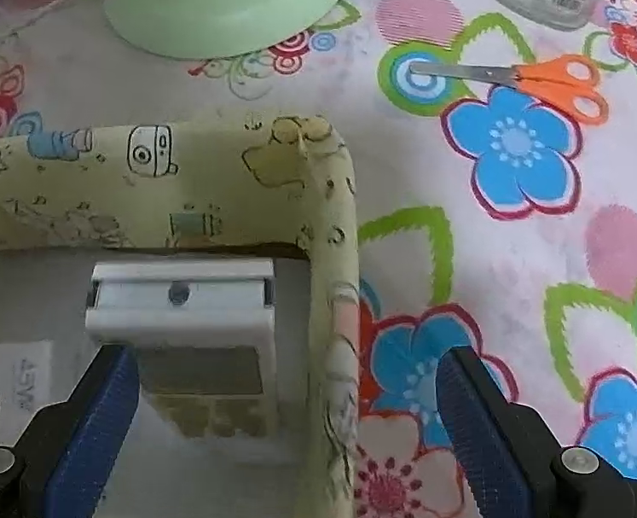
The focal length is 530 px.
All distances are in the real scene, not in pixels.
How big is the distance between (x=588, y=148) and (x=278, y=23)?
0.202m

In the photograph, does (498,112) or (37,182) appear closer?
(37,182)

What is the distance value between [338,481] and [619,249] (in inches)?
8.29

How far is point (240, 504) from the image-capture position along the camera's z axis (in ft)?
0.663

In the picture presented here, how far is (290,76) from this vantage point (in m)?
0.293

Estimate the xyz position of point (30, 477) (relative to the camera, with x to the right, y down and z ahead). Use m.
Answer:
(-0.046, 0.036, 0.070)

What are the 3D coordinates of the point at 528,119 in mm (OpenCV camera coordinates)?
(124, -79, 282)

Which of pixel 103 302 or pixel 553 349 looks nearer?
pixel 103 302

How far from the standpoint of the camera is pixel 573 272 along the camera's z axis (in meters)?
0.250

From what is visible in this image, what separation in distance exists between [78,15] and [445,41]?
10.12 inches

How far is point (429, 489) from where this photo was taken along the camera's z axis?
217mm

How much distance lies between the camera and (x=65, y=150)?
167 millimetres

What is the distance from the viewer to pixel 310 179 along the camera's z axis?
6.69 inches

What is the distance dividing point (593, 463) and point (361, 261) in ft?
0.600

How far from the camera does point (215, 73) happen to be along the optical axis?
0.969 feet

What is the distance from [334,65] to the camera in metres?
0.295

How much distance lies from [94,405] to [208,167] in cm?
10.3

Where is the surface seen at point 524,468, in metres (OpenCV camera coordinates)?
(0.035, 0.035, 0.079)

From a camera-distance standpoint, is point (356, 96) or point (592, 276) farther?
point (356, 96)

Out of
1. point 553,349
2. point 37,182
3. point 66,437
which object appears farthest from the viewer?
point 553,349

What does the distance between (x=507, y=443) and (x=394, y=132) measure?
218 mm

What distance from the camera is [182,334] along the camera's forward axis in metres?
0.116

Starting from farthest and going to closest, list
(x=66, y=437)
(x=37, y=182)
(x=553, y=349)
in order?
1. (x=553, y=349)
2. (x=37, y=182)
3. (x=66, y=437)
